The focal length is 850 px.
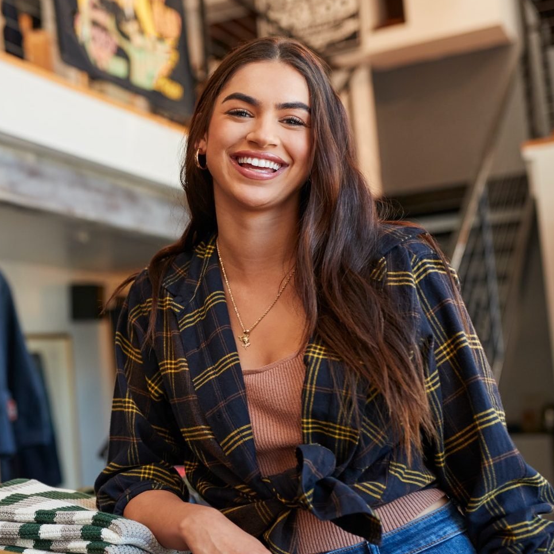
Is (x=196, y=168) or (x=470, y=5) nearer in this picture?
(x=196, y=168)

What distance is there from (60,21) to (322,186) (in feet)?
10.5

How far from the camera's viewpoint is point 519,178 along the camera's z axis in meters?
7.31

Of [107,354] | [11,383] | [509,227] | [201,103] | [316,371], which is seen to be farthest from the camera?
[107,354]

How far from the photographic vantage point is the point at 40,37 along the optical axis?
5731mm

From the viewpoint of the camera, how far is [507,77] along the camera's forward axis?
8050 mm

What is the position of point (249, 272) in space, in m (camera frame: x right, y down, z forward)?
(-0.05, -0.01, 1.45)

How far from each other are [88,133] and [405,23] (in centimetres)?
430

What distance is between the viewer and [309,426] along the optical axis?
1218 millimetres

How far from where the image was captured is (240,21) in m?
9.22

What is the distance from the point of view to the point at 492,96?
26.6 feet

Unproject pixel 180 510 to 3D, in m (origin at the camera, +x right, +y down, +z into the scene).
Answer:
(-0.14, 0.34, 1.22)

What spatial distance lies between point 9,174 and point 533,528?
3.39 m

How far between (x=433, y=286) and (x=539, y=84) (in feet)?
24.5

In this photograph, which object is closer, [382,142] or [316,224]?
[316,224]

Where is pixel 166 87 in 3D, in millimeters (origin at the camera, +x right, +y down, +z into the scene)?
(-652, -1121, 5016)

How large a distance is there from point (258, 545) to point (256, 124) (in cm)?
65

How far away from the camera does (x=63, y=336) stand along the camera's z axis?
25.6ft

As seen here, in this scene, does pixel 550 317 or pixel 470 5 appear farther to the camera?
pixel 470 5

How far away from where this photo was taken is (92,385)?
812cm

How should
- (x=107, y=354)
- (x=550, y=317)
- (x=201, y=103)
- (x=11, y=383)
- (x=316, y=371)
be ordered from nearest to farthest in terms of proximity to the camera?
(x=316, y=371) → (x=201, y=103) → (x=11, y=383) → (x=550, y=317) → (x=107, y=354)

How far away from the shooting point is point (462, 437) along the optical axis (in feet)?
4.13

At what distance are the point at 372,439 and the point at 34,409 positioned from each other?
352cm
